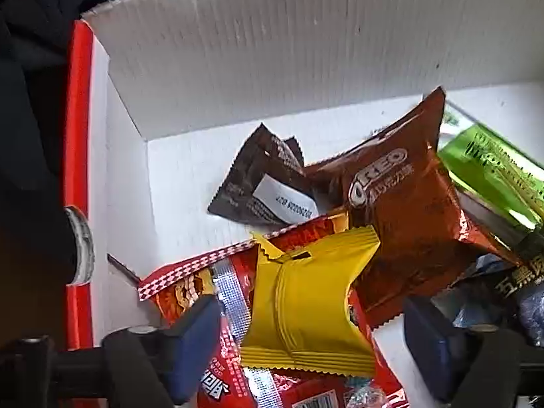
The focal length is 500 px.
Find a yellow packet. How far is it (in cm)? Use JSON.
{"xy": [301, 326], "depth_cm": 17.2}
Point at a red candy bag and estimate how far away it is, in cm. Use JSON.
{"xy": [242, 405], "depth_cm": 18.6}
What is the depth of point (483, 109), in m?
0.300
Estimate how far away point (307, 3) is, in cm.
22.3
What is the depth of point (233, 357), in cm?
19.1
